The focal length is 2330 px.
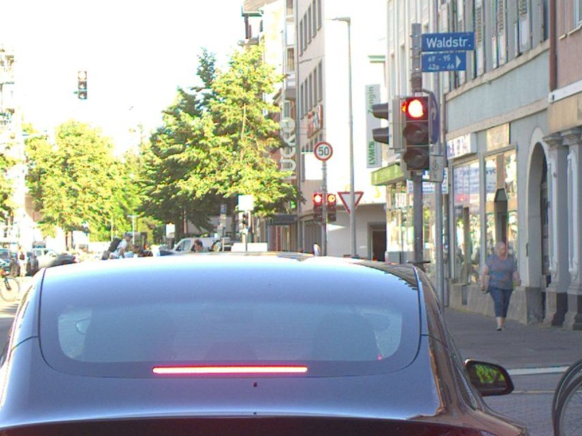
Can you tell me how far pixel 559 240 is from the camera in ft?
142

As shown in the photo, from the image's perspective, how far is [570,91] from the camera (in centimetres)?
4030

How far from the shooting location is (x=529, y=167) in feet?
151

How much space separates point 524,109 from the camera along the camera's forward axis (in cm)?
4604

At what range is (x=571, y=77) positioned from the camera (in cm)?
3989

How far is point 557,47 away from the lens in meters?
41.5

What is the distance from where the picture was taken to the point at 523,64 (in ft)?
151

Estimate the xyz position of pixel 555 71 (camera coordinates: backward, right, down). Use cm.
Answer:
(-4219, 475, -263)

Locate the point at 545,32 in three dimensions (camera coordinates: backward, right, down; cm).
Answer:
(-4272, 463, -335)

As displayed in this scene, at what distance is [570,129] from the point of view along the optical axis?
40.6m

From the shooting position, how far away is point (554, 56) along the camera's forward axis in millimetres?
42205
